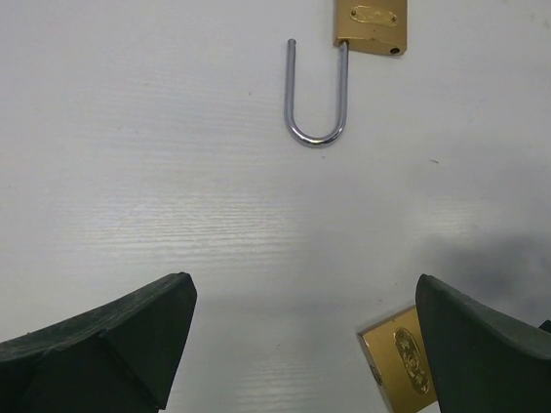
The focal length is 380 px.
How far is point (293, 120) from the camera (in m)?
0.275
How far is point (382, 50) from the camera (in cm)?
29.4
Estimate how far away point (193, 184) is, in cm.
25.9
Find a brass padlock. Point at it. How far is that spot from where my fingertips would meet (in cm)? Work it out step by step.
Where the fingertips would meet: at (303, 279), depth: about 15.0 cm
Brass padlock: at (373, 24), depth: about 28.6 cm
Ahead = object depth - fingertip depth = 28.6 - 15.0 = 13.6 cm
Right of the fingertips: about 4.8 cm
Down from the fingertips: about -17.7 cm
Straight-line distance = sqrt(ahead^2 + right^2 + down^2) = sqrt(13.6^2 + 4.8^2 + (-17.7)^2) = 22.8 cm
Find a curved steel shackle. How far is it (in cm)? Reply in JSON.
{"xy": [316, 142], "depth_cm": 27.6}
